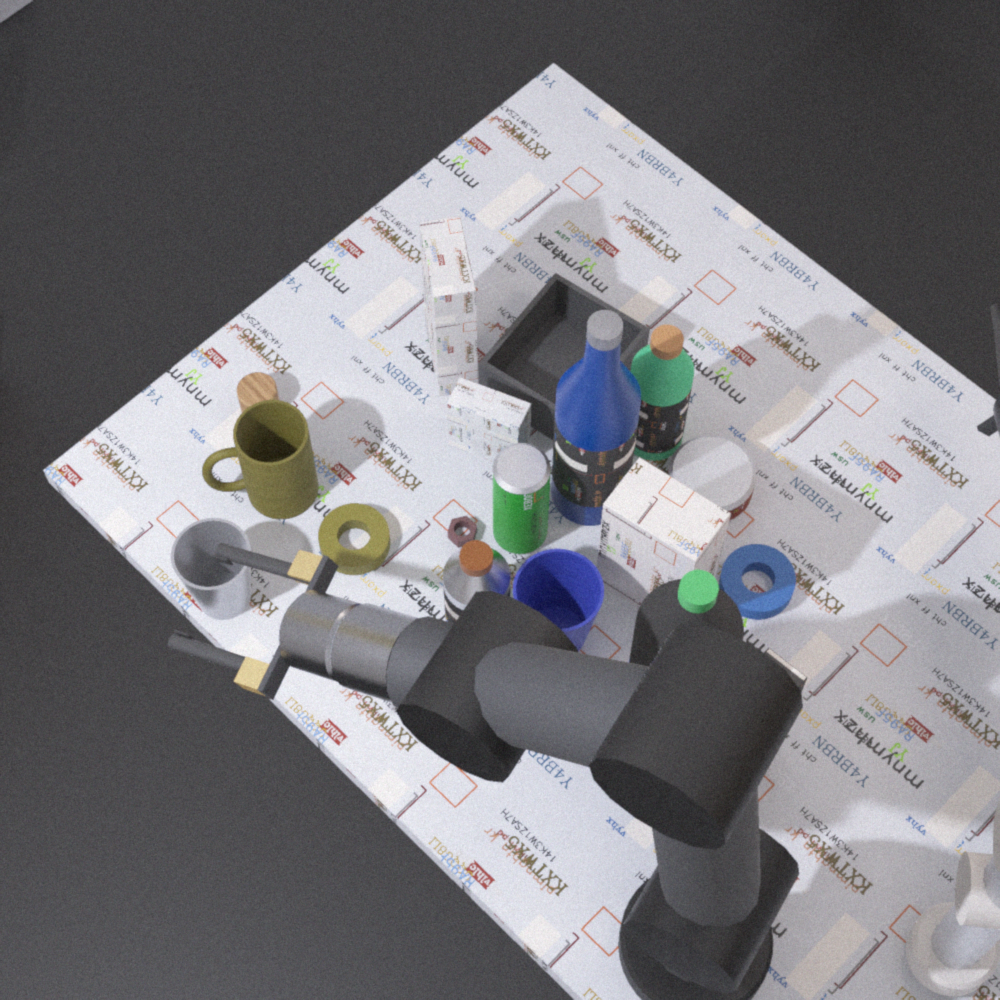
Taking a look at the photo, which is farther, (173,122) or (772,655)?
(173,122)

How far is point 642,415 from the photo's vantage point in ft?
5.775

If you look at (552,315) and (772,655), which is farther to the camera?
(552,315)

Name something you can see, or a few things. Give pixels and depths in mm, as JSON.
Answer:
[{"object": "box", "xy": [656, 533], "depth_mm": 1610}]

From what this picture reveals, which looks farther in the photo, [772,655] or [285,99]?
[285,99]

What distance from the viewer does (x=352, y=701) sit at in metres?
1.713

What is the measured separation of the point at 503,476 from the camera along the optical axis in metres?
1.669

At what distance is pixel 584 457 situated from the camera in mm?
1676

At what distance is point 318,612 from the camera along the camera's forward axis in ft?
4.833

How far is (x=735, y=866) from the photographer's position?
131.6 cm

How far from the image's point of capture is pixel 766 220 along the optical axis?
112.80 inches

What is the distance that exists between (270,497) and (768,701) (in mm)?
714

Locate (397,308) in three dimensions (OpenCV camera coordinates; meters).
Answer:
(-0.106, -0.198, 1.912)

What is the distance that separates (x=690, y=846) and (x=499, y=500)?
0.505 m

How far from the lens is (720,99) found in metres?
2.974

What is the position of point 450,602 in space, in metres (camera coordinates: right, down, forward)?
(-0.045, 0.093, 1.672)

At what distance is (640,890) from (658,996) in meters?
0.091

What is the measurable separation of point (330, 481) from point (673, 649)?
68.9 centimetres
